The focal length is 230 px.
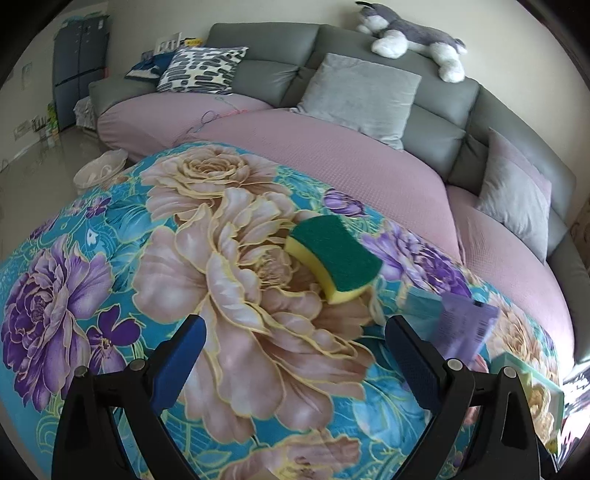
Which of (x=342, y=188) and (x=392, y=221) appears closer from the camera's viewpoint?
(x=392, y=221)

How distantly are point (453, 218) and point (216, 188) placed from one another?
22.31 inches

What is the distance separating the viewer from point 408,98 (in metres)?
0.596

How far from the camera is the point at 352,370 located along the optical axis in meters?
0.177

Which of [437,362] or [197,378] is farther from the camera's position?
[197,378]

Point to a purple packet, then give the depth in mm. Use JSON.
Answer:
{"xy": [465, 326], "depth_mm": 137}

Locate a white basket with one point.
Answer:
[99,173]

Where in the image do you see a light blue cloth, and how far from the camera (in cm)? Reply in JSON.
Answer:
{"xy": [420, 312], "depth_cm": 18.8}

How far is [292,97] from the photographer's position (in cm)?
82.9

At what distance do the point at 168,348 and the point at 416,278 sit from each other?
11.30 inches

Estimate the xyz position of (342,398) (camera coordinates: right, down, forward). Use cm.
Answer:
(4.1, 12.0, 15.9)

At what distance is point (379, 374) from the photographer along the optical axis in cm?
17.7

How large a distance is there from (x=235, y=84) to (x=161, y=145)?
0.589 metres

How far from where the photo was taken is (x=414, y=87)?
1.943 feet

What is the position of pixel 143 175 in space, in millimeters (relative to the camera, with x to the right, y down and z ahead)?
(-238, -124, 284)

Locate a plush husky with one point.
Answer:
(412, 35)

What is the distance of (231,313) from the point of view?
0.192 meters

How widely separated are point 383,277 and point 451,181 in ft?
2.506

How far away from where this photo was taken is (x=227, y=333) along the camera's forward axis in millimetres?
182

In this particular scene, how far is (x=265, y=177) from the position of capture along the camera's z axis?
0.343m

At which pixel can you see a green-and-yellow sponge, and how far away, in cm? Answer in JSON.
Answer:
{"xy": [333, 258], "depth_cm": 22.2}

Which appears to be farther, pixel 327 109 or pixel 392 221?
pixel 327 109
